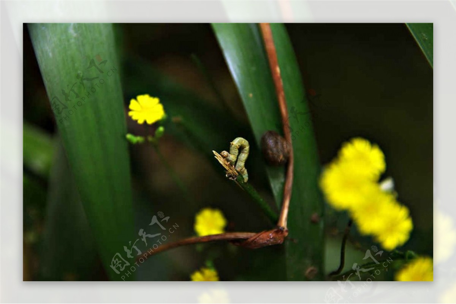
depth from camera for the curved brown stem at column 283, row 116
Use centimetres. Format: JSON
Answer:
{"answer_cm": 19.8}
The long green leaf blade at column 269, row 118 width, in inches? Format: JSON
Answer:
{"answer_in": 0.6}
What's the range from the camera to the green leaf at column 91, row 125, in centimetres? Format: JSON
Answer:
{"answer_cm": 19.4}
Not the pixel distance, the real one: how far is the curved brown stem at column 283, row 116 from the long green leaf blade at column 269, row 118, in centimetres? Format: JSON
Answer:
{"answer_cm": 0.4}
